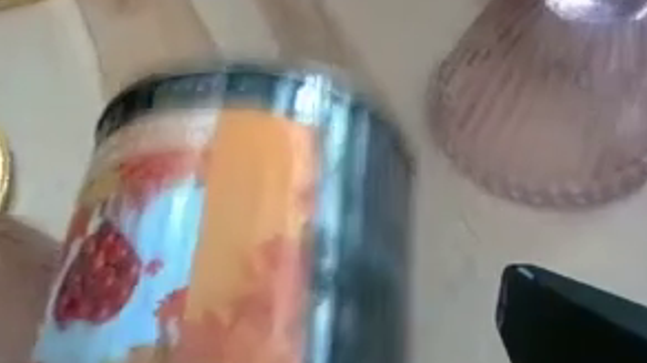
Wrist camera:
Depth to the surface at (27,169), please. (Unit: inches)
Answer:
8.6 inches.
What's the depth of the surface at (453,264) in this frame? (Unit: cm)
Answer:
20.6 centimeters.
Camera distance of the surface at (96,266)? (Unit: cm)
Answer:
12.5 centimeters.
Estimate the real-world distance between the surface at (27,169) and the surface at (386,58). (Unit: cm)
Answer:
12.4 centimeters.
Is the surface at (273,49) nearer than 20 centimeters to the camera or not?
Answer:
No.
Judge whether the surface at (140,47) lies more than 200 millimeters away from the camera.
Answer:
Yes.
